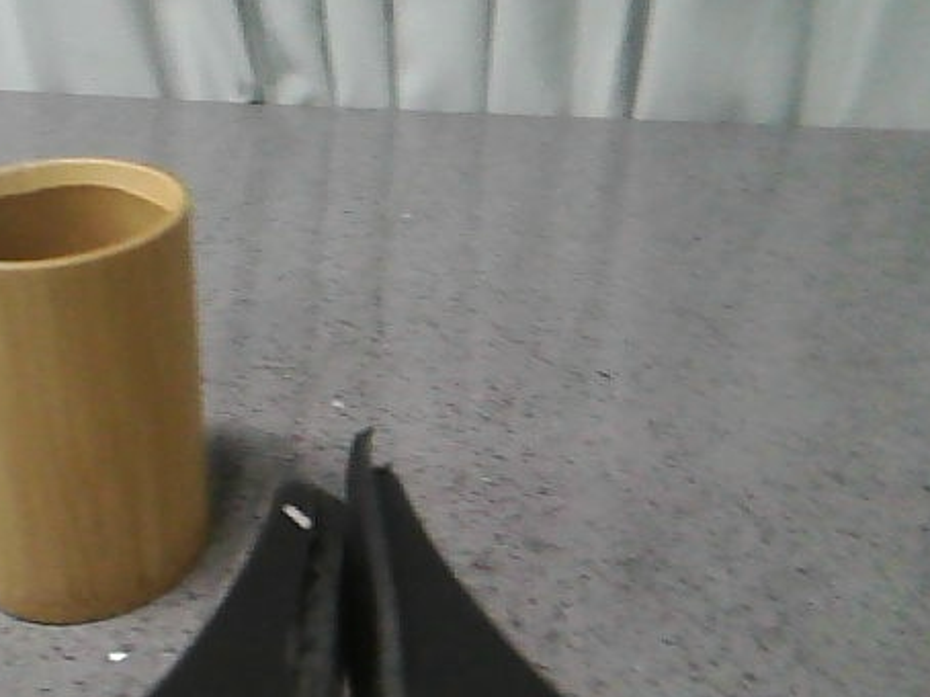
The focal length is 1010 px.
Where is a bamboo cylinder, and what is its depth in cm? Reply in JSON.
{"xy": [56, 283], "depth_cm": 27.0}
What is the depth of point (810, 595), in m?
0.326
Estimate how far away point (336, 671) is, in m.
0.090
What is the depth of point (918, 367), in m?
0.440
